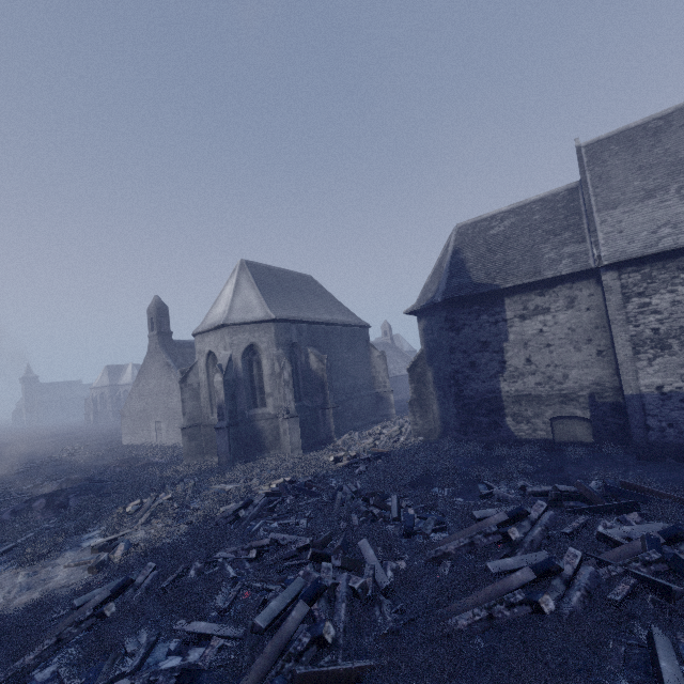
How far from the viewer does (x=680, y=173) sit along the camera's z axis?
40.8 ft

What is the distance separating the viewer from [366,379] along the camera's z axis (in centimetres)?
2586

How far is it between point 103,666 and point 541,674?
6316 mm

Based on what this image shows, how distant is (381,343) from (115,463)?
152ft

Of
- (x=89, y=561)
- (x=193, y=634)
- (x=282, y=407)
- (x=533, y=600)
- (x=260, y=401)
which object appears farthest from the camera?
(x=260, y=401)

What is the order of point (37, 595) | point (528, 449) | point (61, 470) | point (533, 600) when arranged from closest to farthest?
point (533, 600)
point (37, 595)
point (528, 449)
point (61, 470)

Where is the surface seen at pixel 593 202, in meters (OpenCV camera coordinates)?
(10.24, -5.67, 13.91)

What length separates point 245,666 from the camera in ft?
16.0

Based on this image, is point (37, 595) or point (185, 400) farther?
point (185, 400)

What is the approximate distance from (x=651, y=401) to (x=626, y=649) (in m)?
10.2

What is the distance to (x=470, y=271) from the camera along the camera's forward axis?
1627 cm

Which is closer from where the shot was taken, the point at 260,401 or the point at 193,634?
the point at 193,634

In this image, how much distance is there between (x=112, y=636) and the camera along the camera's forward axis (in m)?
5.89

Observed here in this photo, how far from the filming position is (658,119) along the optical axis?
46.3ft

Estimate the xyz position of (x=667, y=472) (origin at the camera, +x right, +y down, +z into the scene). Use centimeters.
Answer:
(999, 402, 1050)

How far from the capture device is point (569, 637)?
14.8ft

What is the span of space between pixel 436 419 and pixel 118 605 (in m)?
15.2

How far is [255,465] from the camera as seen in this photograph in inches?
656

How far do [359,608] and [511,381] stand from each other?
1188 cm

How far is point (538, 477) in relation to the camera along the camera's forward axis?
1145cm

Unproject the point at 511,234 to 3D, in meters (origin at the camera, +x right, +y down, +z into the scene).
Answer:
(8.12, -5.15, 16.39)

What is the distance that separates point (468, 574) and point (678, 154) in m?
16.7

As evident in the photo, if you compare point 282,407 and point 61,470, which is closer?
point 282,407
